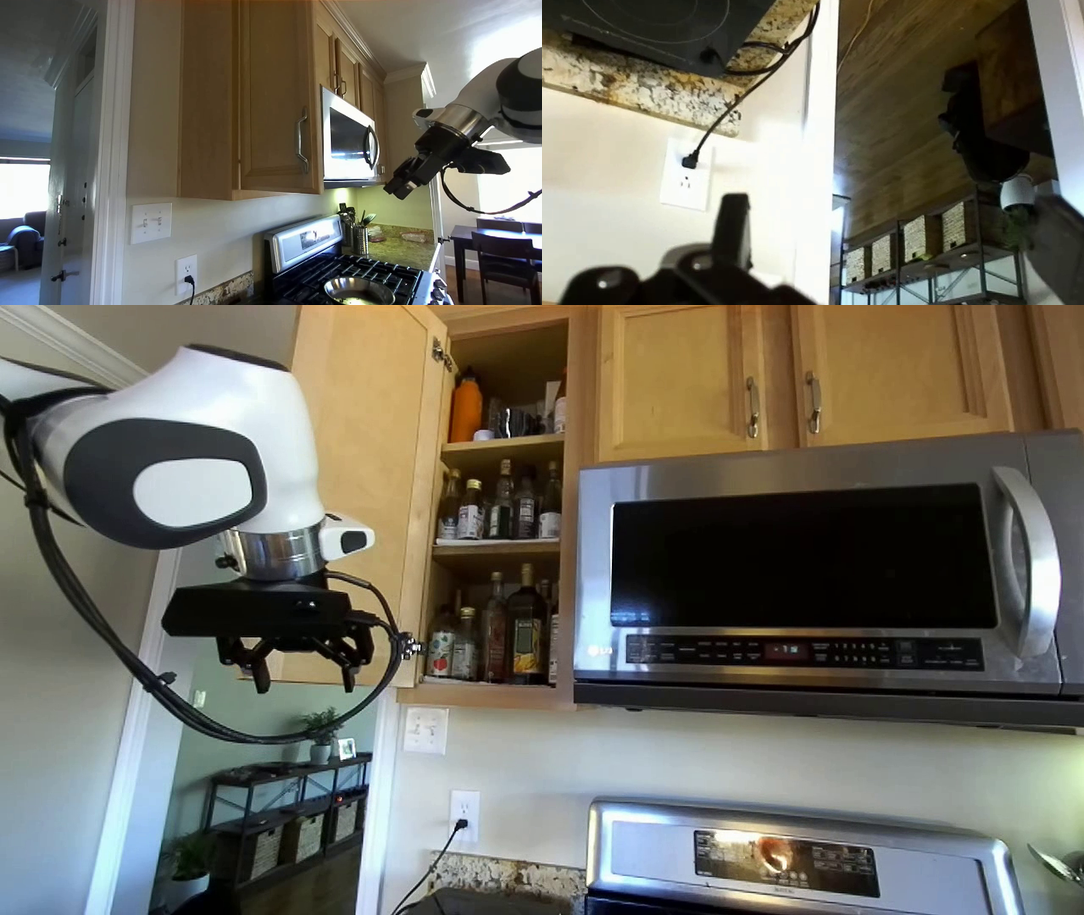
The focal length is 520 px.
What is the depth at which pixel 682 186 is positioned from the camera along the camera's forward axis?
34.75 inches

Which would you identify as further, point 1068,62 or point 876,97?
point 876,97

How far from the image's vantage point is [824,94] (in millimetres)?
1115

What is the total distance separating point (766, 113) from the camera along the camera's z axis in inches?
40.52

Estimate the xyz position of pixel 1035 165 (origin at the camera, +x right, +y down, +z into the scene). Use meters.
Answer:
(1.315, 0.079, 3.117)

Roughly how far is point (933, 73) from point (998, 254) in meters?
1.702

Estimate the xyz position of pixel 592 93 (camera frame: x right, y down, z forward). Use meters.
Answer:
(-0.368, -0.098, 0.856)

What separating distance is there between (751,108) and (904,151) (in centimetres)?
243.7

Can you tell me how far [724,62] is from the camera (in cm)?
84.1

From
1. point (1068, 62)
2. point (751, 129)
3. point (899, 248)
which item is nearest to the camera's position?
point (751, 129)

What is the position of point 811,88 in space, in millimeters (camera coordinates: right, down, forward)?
(-4, -134, 1104)

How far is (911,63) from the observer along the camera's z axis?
8.213 ft

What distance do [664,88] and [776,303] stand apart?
879 millimetres

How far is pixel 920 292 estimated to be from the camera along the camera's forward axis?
4.280 metres

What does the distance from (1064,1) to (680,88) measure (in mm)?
1466

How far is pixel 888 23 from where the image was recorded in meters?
2.246

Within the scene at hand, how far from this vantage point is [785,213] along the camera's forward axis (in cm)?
96.2

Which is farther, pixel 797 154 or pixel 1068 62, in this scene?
pixel 1068 62

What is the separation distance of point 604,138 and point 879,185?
3154mm

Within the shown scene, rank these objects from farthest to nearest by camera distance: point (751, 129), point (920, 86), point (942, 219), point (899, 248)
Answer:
point (899, 248)
point (942, 219)
point (920, 86)
point (751, 129)

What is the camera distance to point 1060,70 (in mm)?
1736

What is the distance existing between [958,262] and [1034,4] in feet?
7.751
